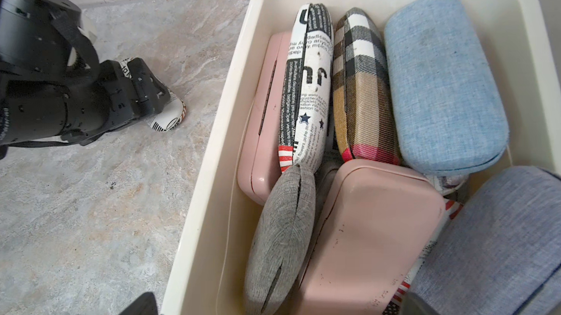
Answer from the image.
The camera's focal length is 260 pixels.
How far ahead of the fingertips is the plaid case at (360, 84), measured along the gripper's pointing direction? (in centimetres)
14

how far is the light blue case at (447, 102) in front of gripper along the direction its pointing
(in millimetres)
106

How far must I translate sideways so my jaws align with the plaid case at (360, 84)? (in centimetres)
right by 7

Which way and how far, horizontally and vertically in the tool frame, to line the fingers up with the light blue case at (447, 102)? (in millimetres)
right by 113, up by 43

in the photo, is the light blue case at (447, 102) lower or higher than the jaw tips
higher

